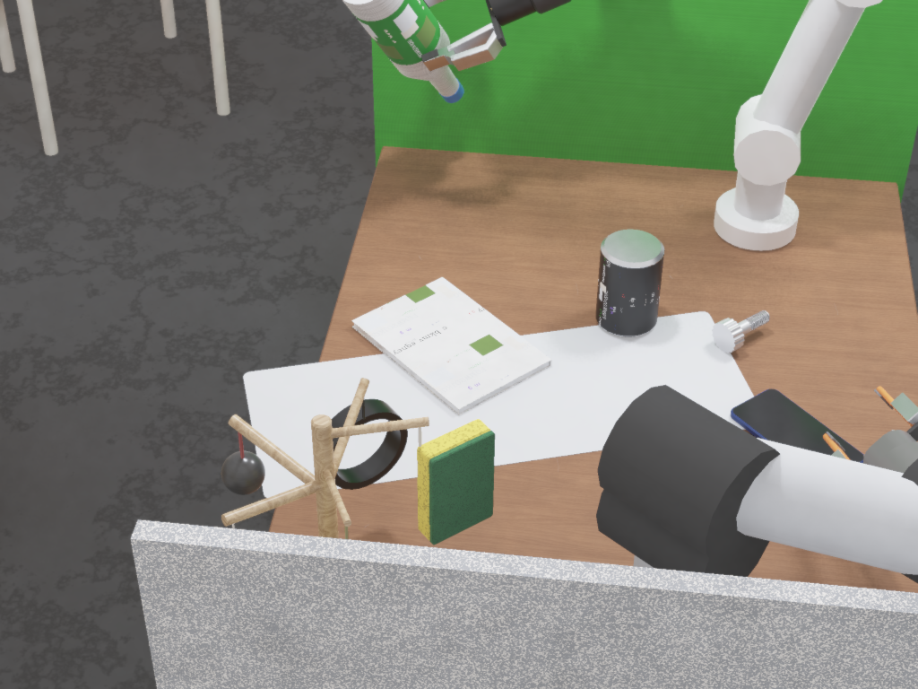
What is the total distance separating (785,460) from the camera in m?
1.377

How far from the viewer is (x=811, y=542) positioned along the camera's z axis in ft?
4.526

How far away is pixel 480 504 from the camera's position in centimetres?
152.4

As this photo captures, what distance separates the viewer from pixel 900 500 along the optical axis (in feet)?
4.480

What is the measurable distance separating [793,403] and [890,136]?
50.6cm

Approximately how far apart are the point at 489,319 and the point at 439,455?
0.496 m

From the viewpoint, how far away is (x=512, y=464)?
1.753 meters

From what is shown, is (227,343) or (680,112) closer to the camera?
(680,112)

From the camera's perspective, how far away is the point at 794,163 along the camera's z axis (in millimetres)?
1975

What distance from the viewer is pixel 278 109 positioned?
353.8 centimetres

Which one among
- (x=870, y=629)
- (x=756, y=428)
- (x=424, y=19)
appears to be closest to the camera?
(x=870, y=629)

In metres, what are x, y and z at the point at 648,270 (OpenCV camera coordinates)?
(0.218, -0.085, 1.858)

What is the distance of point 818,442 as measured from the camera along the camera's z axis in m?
1.768

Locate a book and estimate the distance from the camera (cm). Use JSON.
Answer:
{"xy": [451, 344], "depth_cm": 189.3}

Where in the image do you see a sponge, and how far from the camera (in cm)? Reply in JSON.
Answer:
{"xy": [455, 481], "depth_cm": 148.1}

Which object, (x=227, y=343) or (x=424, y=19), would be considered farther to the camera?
(x=227, y=343)

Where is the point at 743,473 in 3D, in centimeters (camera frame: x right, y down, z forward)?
(23.6, 10.7, 134.2)

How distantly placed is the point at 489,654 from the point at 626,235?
2.505 feet

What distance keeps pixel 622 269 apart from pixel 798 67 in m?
0.326
